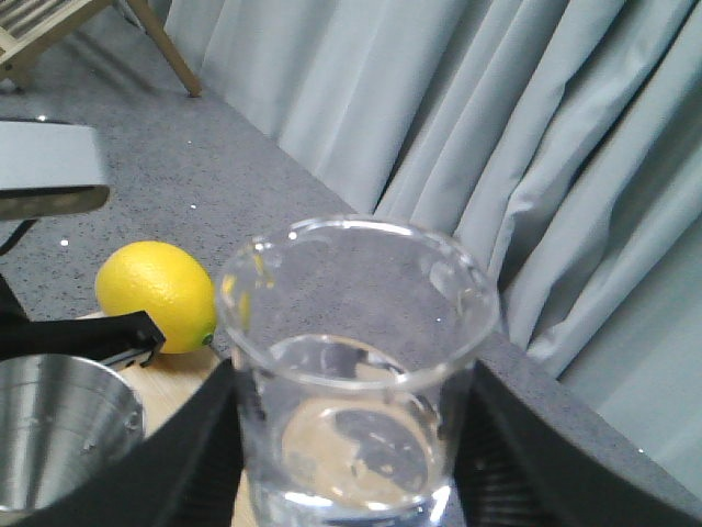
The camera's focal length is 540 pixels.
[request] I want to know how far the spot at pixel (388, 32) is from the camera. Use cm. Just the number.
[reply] 62.0
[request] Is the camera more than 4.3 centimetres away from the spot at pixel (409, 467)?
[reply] yes
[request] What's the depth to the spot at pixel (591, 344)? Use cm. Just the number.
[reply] 56.5
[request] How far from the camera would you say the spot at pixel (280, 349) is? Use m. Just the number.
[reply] 0.118
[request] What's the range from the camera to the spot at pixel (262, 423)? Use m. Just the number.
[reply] 0.096
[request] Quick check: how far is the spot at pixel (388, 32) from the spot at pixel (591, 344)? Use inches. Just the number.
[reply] 16.1
